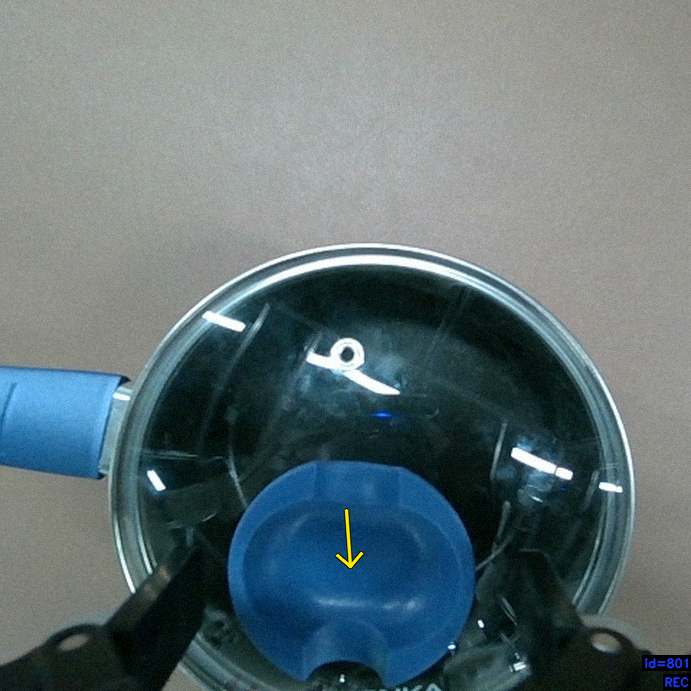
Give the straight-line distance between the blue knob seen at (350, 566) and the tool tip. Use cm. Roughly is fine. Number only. 3
